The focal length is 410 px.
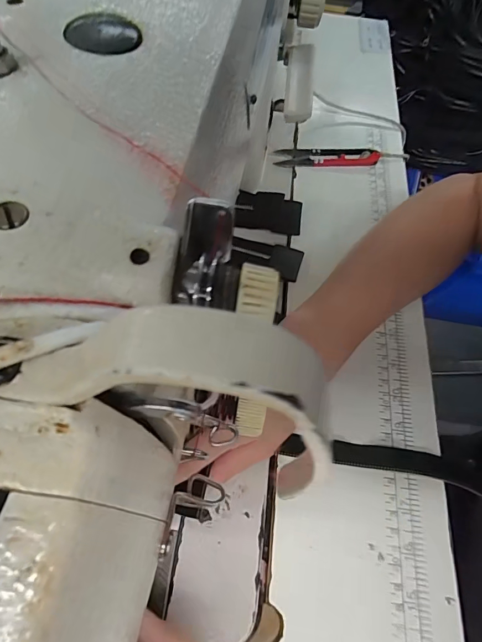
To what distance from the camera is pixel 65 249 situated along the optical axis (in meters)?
0.08

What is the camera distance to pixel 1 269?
0.254 ft

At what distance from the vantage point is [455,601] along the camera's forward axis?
247 mm

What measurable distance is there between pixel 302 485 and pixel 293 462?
15 millimetres

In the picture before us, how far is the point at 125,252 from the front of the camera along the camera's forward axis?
0.272 feet

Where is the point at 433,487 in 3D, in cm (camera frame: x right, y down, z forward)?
(12.7, 10.9, 27.3)

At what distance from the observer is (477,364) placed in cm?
102.7

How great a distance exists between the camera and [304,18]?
0.32m

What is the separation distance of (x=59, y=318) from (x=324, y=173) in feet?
1.25

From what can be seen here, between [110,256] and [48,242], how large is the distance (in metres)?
0.01

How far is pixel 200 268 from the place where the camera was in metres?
0.09

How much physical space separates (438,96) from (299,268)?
512 mm

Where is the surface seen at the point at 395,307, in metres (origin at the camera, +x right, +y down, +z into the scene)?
(0.115, -0.010, 0.307)

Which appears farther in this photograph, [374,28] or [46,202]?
[374,28]

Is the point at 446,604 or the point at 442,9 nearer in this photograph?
the point at 446,604

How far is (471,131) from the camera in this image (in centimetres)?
69.2

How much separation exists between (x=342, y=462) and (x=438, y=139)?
657mm

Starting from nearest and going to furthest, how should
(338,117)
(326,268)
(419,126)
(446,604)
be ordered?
(446,604)
(326,268)
(338,117)
(419,126)

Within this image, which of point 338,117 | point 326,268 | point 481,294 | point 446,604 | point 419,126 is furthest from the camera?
point 419,126

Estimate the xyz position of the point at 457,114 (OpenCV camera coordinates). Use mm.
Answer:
(355, -338, 667)

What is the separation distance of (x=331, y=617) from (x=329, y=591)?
12 mm

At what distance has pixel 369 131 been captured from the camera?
0.44 m

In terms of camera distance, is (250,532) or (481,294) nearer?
(250,532)
